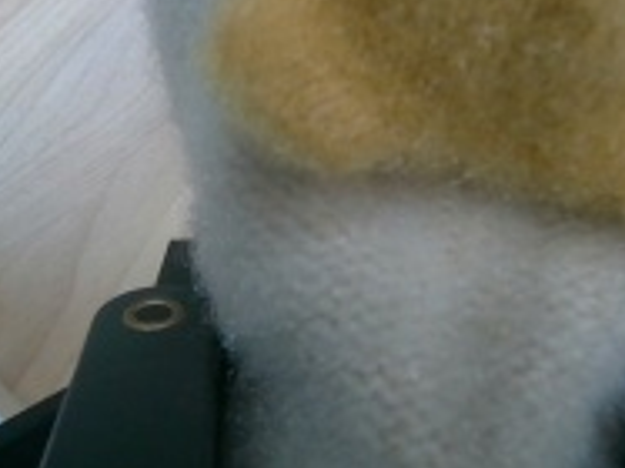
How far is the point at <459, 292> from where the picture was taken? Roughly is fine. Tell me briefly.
Seen from the camera, the point at <459, 292> lies at a depth of 6 cm.
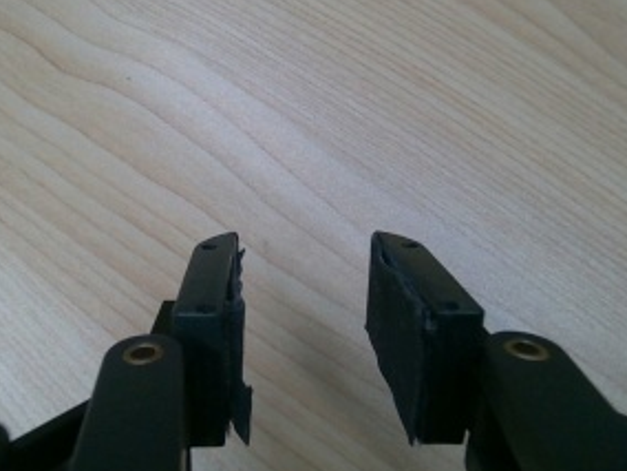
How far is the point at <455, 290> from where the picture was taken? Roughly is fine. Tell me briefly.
Seen from the camera, the point at <455, 290> lies at a depth of 8 cm.
